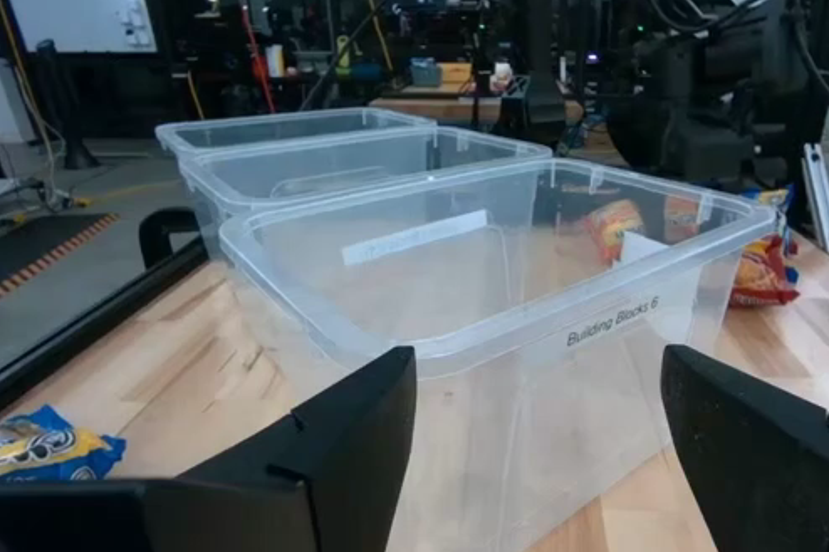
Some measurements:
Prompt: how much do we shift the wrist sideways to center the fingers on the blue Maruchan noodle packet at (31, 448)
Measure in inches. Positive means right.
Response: -9.8

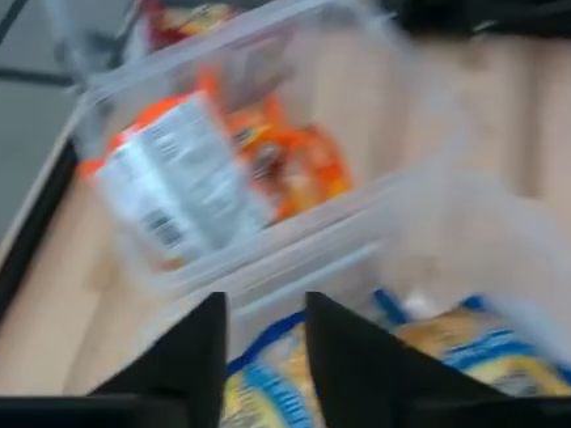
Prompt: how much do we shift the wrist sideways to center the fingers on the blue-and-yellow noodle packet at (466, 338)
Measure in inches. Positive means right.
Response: 5.5

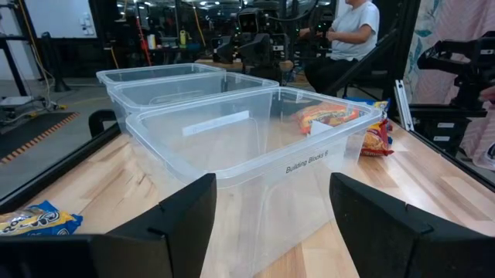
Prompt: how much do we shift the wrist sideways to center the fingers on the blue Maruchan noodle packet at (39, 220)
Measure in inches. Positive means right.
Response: -9.8

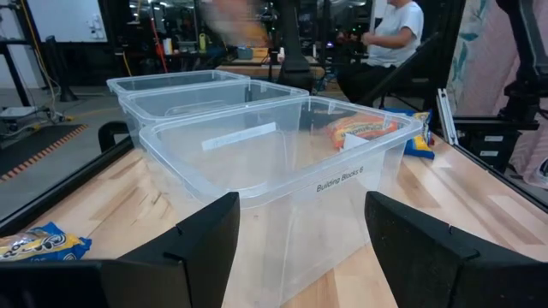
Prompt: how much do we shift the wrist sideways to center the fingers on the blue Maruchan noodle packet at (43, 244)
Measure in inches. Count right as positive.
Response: -9.8

